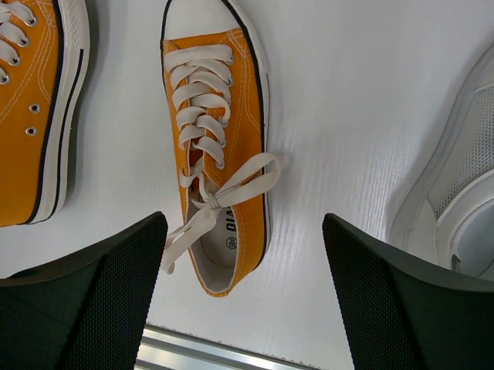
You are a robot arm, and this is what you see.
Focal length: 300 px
fingertip-to-white sneaker near (x=443, y=223) distance (cm) ... 14.0
the orange canvas sneaker near (x=214, y=65) side relative to gripper (left/right) ... left
forward distance from the fingertips along the gripper's axis to the orange canvas sneaker near (x=214, y=65) (cm) ... 13.0
